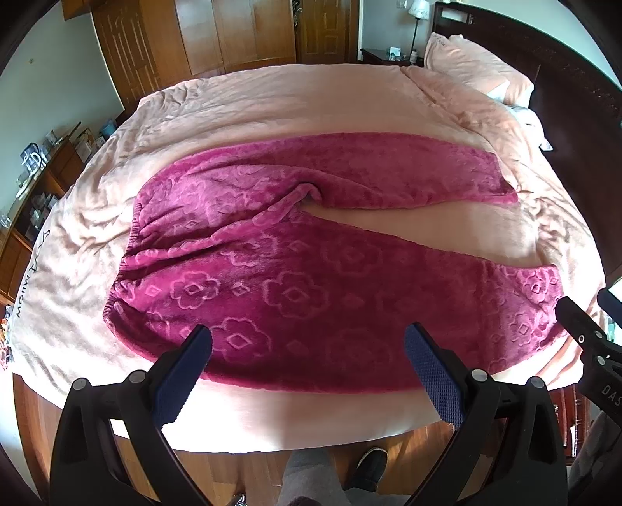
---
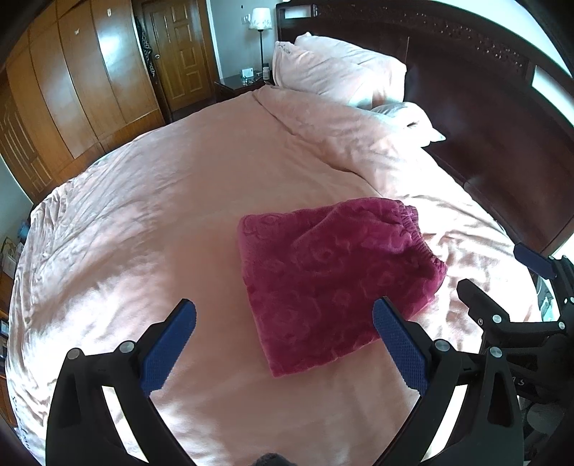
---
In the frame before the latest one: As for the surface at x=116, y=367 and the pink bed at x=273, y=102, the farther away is the pink bed at x=273, y=102.
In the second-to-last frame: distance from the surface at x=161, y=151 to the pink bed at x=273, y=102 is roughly 43.5 centimetres
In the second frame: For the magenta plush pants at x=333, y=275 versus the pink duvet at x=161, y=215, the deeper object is the pink duvet.
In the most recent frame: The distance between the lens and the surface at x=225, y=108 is 101.5 centimetres.
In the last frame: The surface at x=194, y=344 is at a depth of 32.3 centimetres.
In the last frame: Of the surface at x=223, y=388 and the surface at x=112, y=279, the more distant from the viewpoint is the surface at x=112, y=279.
